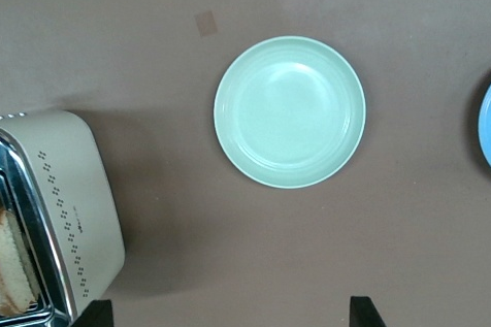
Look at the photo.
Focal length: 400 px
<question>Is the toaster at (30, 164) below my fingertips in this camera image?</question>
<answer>No.</answer>
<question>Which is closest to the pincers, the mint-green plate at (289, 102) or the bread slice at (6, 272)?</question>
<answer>The bread slice.</answer>
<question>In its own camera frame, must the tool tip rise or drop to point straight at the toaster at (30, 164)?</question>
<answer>Up.</answer>
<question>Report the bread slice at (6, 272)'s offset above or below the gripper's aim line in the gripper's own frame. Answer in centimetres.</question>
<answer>Down 6.2 cm.</answer>
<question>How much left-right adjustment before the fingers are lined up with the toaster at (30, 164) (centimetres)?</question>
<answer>Left 21.4 cm.</answer>
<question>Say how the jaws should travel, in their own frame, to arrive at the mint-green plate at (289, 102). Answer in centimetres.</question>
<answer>Right 5.0 cm, up 10.1 cm and forward 38.6 cm.</answer>
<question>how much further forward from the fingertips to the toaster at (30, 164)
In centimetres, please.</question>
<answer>22.8 cm.</answer>
